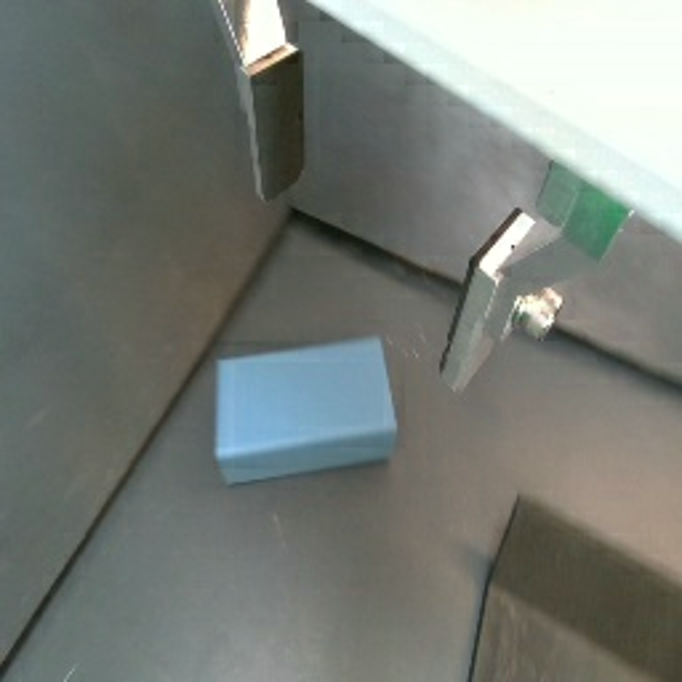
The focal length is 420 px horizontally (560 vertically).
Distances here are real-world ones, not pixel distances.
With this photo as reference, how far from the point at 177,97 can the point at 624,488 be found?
0.34 m

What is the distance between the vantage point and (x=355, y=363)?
0.828 feet

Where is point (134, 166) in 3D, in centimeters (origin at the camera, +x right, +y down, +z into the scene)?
(-12.4, -8.3, 25.9)

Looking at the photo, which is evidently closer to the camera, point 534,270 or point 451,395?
point 534,270

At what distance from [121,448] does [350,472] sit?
0.14 metres

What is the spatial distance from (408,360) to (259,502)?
0.403 ft

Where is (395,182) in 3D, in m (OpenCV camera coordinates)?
(0.048, -0.093, 0.320)

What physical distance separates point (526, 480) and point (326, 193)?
0.21m

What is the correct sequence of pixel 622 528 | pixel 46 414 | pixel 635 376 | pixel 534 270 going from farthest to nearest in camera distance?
pixel 635 376, pixel 622 528, pixel 46 414, pixel 534 270

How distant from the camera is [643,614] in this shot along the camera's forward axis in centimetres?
19.8

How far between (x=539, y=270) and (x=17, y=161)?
25.3cm

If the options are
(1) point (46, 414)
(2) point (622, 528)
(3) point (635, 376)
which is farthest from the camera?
(3) point (635, 376)

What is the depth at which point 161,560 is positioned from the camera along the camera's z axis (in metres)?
0.23

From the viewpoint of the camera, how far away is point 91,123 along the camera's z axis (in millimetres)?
243

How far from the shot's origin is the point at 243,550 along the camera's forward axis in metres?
0.23

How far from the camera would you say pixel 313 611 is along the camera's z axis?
22.0 centimetres

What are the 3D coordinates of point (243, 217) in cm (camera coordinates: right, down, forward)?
(-6.7, -7.2, 31.4)

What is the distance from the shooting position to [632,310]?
28.0cm

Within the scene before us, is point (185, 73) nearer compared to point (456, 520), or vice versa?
point (456, 520)

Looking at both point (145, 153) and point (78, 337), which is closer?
point (78, 337)

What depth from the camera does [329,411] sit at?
238mm

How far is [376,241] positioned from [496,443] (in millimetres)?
144

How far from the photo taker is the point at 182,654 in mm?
210
